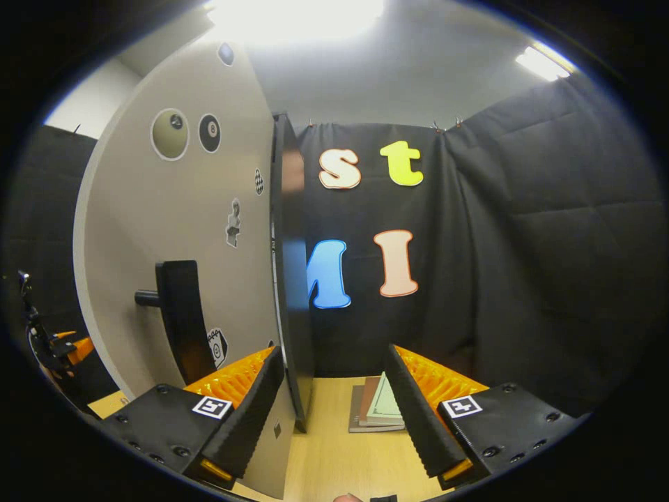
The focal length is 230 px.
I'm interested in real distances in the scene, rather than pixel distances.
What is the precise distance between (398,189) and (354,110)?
58.7cm

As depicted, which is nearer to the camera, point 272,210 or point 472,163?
point 272,210

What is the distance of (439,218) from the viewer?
0.896 metres

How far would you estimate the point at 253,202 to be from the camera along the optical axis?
29.1 centimetres

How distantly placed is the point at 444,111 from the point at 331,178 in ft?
2.933

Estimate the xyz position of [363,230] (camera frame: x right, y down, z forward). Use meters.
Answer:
(0.120, -0.097, 0.914)

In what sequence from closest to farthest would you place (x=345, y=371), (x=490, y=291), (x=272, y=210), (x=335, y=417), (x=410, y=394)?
(x=410, y=394) < (x=272, y=210) < (x=335, y=417) < (x=490, y=291) < (x=345, y=371)

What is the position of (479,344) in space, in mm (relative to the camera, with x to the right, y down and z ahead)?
(540, 389, 637)

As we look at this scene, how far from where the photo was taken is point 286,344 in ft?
1.235

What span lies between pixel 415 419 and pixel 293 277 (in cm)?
39.8

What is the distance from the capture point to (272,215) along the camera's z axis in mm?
372

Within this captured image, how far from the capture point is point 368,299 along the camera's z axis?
881mm

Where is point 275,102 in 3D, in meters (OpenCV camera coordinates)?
(-0.341, -0.987, 0.998)

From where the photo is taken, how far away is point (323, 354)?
868mm

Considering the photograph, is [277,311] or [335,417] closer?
[277,311]

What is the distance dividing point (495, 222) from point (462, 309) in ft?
1.350

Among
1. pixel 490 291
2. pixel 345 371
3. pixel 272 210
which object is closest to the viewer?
pixel 272 210

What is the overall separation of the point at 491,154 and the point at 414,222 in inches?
18.84

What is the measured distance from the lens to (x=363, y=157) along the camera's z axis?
955 millimetres

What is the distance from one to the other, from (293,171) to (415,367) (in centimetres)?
49.0

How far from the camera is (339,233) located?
912 millimetres

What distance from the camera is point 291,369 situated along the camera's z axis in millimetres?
380

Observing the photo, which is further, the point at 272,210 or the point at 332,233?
the point at 332,233
